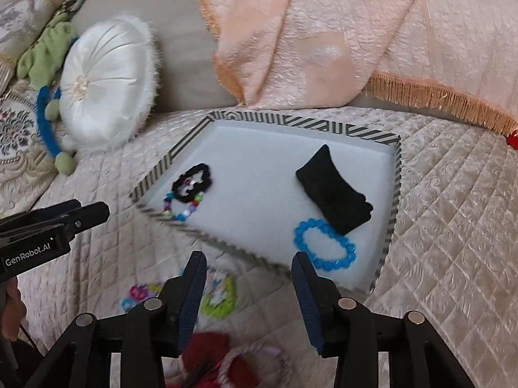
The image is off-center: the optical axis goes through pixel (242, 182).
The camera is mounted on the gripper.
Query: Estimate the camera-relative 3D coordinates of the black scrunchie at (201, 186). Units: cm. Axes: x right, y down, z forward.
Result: (-6.2, -1.6, 33.2)
